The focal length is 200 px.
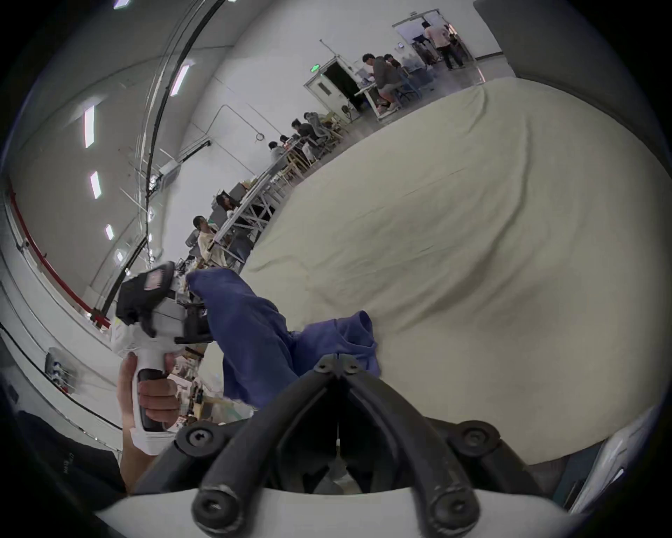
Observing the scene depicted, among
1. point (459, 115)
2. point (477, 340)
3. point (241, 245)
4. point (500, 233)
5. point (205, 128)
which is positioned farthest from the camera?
point (205, 128)

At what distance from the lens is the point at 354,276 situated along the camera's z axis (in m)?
0.449

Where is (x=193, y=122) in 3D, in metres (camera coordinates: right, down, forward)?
(-6.311, -6.473, 5.650)

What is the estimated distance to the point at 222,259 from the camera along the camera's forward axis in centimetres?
252.8

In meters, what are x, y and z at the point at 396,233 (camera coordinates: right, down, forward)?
(0.137, -0.082, 0.431)

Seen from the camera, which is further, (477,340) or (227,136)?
(227,136)

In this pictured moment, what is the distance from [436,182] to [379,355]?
1.378 feet

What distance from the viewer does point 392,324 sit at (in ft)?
1.033

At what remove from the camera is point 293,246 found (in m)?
0.798

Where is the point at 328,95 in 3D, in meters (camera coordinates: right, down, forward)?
(-0.240, -5.640, 4.857)

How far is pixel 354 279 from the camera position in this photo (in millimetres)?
442

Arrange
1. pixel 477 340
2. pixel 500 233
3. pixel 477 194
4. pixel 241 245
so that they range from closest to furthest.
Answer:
1. pixel 477 340
2. pixel 500 233
3. pixel 477 194
4. pixel 241 245

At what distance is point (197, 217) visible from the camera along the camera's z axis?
87.76 inches

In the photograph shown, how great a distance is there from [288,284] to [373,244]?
1.048 ft

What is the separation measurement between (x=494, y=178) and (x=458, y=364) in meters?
0.376

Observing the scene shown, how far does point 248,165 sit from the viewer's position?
24.764ft

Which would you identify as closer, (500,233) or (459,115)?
(500,233)

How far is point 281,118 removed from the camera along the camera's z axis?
5701mm

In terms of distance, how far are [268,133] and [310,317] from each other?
325.12 inches

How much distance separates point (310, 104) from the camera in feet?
16.986

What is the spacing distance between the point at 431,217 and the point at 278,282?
1.781ft

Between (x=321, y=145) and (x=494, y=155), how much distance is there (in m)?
4.771
